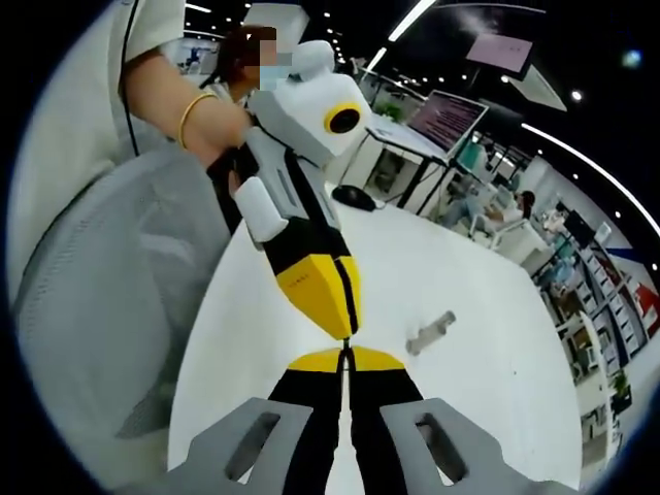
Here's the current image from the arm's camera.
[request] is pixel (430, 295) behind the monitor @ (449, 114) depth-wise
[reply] nope
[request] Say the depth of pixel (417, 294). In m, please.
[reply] 0.373
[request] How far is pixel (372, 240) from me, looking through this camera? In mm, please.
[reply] 435
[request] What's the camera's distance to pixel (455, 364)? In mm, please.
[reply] 286
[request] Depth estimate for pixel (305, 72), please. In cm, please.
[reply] 10.0
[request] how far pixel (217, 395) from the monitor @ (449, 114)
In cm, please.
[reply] 89.1
